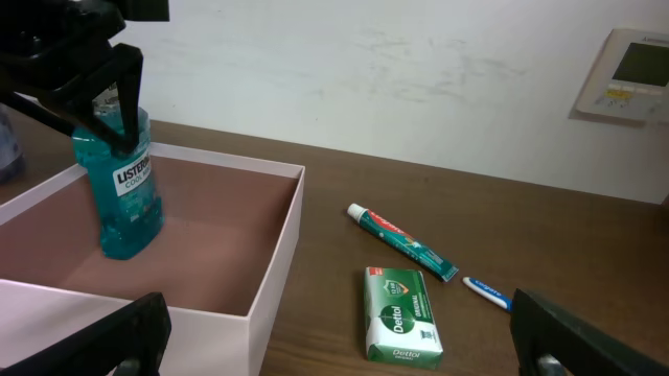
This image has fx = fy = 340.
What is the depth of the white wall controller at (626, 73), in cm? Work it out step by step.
Real size ~ 13.0 cm
Edges: (621, 118), (632, 30)
Size in pixels = sqrt((632 - 621)**2 + (118 - 30)**2) = 89 px
Depth = focal length * real size / size in pixels = 340 * 13.0 / 89 = 49.7 cm
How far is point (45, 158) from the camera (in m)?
0.467
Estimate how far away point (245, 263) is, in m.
0.343
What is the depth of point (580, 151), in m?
0.581
